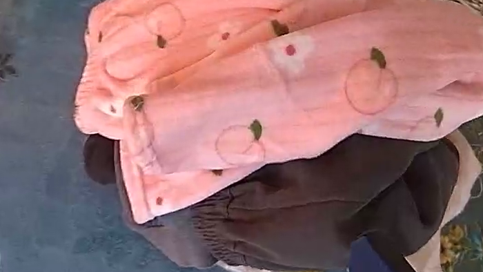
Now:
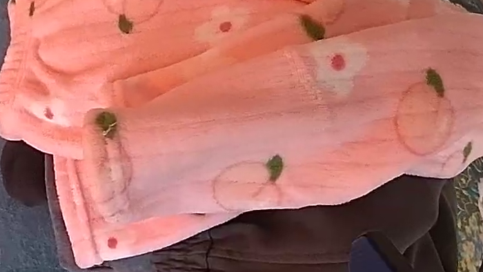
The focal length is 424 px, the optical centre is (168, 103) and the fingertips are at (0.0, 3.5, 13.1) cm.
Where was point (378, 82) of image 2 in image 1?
[327, 61]
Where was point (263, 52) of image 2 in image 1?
[241, 49]
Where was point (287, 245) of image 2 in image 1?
[282, 193]
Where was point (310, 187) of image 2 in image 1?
[285, 143]
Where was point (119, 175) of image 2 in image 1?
[144, 134]
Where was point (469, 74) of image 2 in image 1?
[415, 48]
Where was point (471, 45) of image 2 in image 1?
[419, 25]
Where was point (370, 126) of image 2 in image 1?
[325, 95]
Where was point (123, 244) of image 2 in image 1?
[167, 201]
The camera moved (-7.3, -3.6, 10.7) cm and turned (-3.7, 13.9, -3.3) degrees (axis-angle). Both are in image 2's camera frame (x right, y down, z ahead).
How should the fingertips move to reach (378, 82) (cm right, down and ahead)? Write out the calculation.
In image 1: (327, 61)
Lens distortion: large, but it mostly cancels out here
Corrected for the turn = (327, 61) rotated by (3.7, -13.9, 3.3) degrees = (221, 42)
Shift in x = 221 − 378 = -157 px
Pixels from centre = 221 − 168 = 53 px
Depth = (focal length × move right − pixels from centre × move ahead) / shift = (424 × (-7.3) − 53 × 10.7) / (-157) = (-3095.2 − 567.1) / (-157) = -3662.3 / (-157) = 23.3 cm
Right of the camera ≈ 12.6 cm
Down from the camera ≈ -1.3 cm
From the fingertips = (right, down, depth) − fingertips = (12.6, -1.3, 23.3) − (0.0, 3.5, 13.1) = (12.6, -4.8, 10.2) cm
Between the fingers? no
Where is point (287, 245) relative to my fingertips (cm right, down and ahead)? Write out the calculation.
In image 1: (282, 193)
Lens distortion: large, but it mostly cancels out here
Corrected for the turn = (282, 193) rotated by (3.7, -13.9, 3.3) degrees = (172, 165)
Shift in x = 172 − 287 = -115 px
Pixels from centre = 172 − 168 = 4 px
Depth = (focal length × move right − pixels from centre × move ahead) / shift = (424 × (-7.3) − 4 × 10.7) / (-115) = (-3095.2 − 42.8) / (-115) = -3138 / (-115) = 27.3 cm
Right of the camera ≈ 8.2 cm
Down from the camera ≈ 9.8 cm
From the fingertips = (right, down, depth) − fingertips = (8.2, 9.8, 27.3) − (0.0, 3.5, 13.1) = (8.2, 6.3, 14.2) cm
Between the fingers? no
